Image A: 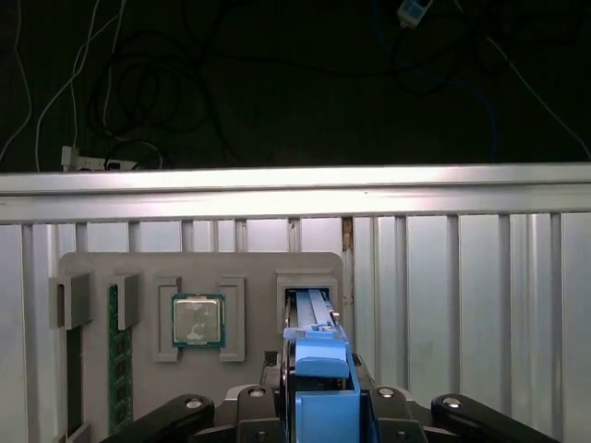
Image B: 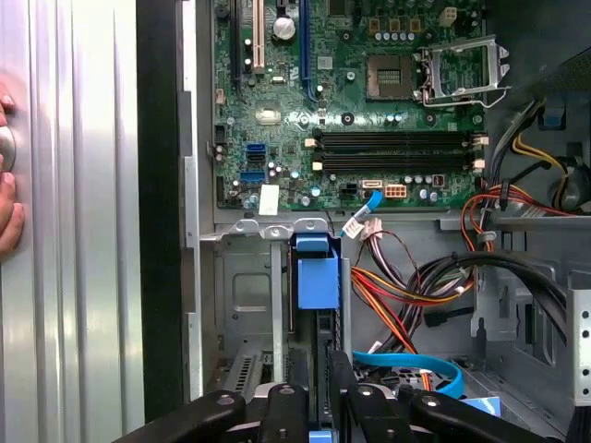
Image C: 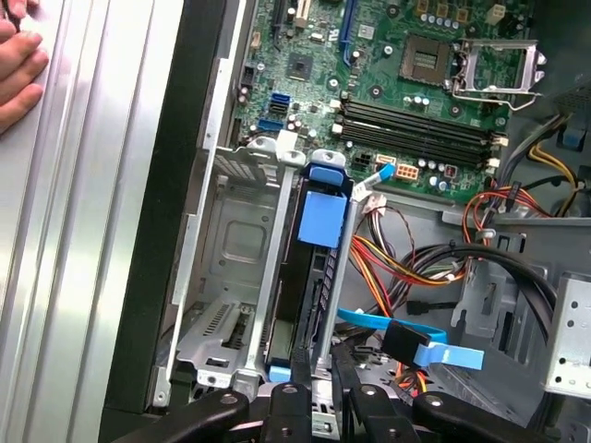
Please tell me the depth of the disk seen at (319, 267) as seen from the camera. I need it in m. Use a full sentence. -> From the lens, the disk seen at (319, 267) is about 0.193 metres away.
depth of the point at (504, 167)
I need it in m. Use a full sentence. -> In this image, the depth of the point at (504, 167) is roughly 0.330 metres.
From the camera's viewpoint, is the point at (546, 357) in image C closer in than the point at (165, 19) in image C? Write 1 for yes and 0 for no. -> 1
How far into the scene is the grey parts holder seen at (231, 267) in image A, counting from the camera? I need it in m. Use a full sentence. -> The camera sees the grey parts holder seen at (231, 267) in image A at a depth of 0.262 metres.
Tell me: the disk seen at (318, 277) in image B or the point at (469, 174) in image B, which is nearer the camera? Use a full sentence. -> Of the disk seen at (318, 277) in image B and the point at (469, 174) in image B, the camera is closer to the disk seen at (318, 277) in image B.
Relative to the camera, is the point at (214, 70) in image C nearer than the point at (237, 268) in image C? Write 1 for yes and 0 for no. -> 1
